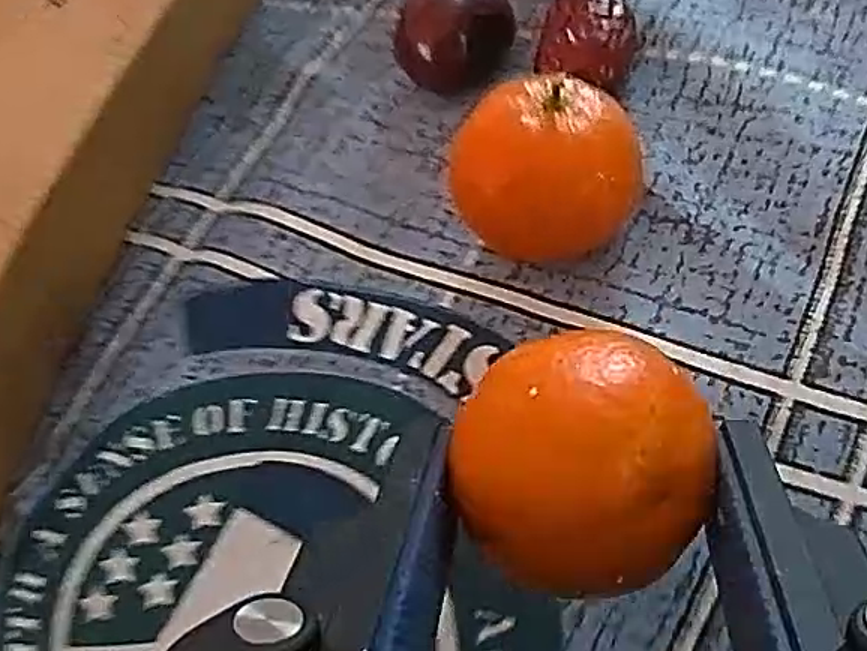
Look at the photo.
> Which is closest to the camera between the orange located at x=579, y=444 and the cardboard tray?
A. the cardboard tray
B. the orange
B
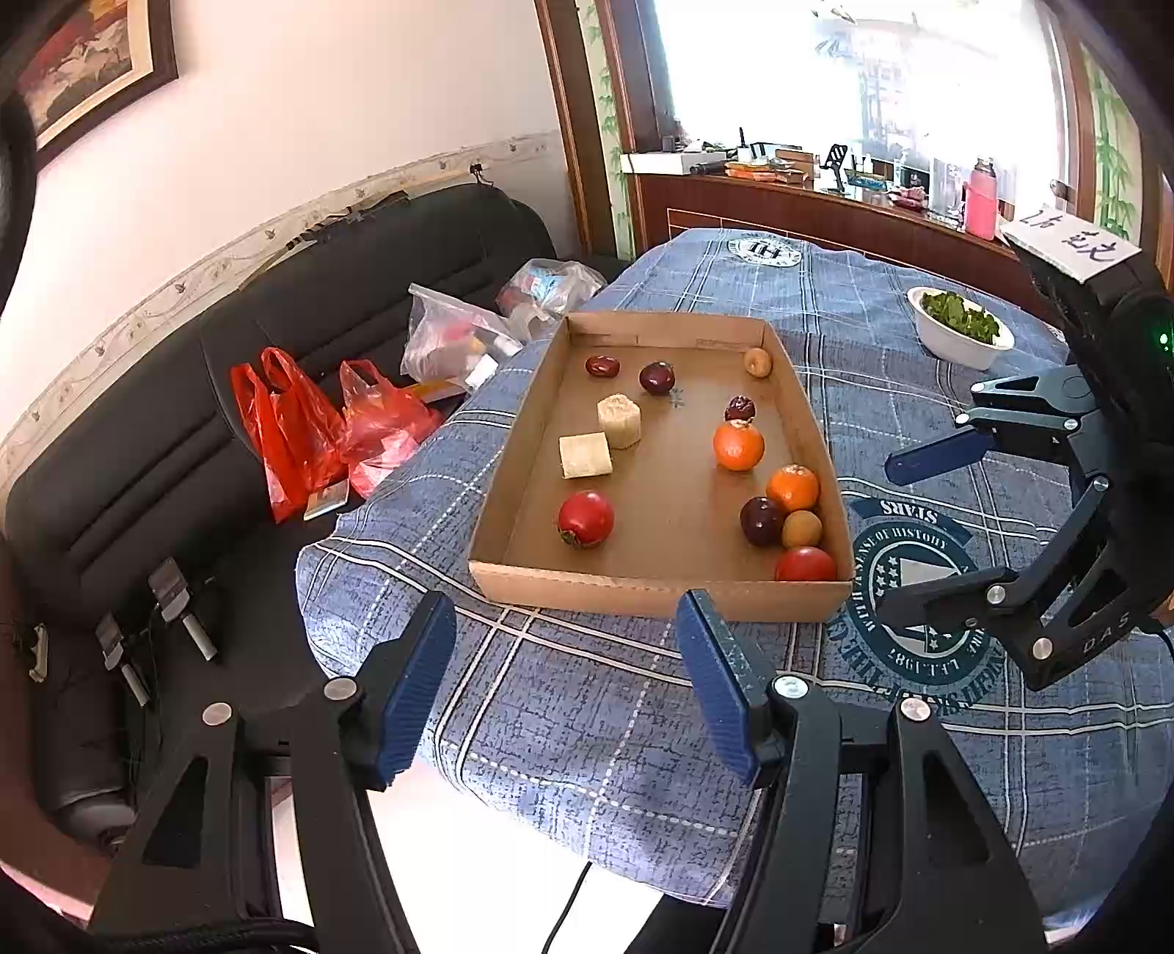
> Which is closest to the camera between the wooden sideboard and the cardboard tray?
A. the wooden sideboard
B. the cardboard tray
B
